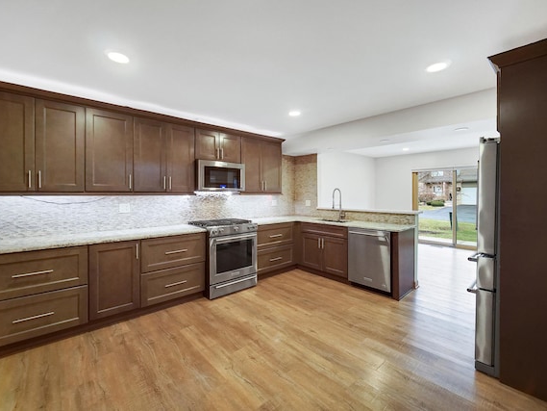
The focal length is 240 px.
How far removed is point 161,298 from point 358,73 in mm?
3230

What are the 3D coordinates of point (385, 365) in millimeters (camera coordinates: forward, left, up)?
(1966, -899, -1287)

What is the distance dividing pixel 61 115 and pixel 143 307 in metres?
2.25

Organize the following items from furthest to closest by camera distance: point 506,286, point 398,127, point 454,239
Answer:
1. point 454,239
2. point 398,127
3. point 506,286

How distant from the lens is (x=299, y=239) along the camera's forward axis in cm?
446

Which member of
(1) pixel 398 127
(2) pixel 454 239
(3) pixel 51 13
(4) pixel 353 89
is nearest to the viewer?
(3) pixel 51 13

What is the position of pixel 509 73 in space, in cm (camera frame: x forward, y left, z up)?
(173, -167, 93)

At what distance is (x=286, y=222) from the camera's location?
170 inches

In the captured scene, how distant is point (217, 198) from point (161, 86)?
198 centimetres

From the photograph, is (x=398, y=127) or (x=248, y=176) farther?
(x=248, y=176)

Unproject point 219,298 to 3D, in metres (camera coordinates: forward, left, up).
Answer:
(3.26, 0.72, -1.25)

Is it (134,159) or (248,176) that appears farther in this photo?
(248,176)

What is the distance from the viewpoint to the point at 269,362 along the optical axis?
6.61 ft

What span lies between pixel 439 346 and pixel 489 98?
2541 millimetres

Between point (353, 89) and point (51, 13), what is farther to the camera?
point (353, 89)

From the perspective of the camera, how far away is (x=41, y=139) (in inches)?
95.6

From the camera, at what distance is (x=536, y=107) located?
1.64 m

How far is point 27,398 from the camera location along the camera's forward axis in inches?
64.8

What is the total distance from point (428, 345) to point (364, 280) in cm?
128

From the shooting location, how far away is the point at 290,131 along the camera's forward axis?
4323mm

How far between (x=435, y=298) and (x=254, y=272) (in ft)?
8.07

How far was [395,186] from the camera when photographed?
719cm

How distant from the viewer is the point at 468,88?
2.56m
